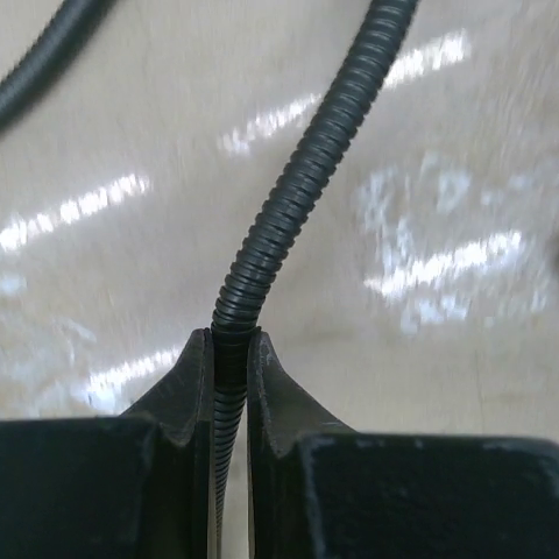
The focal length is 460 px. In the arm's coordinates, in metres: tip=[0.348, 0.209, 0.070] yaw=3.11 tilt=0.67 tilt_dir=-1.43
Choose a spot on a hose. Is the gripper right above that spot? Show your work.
Hose: pixel (77, 18)
Where the gripper would land: (252, 297)
Error right in the picture ≈ -0.068 m
Error up in the picture ≈ 0.115 m
Picture right, in the arm's axes = (cos(yaw), sin(yaw)) = (cos(3.11), sin(3.11)) = (-1.000, 0.032)
Picture up, in the arm's axes = (-sin(yaw), cos(yaw)) = (-0.032, -1.000)
Move = error right · picture right + error up · picture up = -0.068 · (-1.000, 0.032) + 0.115 · (-0.032, -1.000) = (0.064, -0.117) m
New position = tip + move = (0.348, 0.209) + (0.064, -0.117) = (0.412, 0.092) m
Distance to move = √(0.064² + (-0.117)²) = 0.133 m
Lined up (within 0.02 m)? 0.133 ≥ 0.02, so no
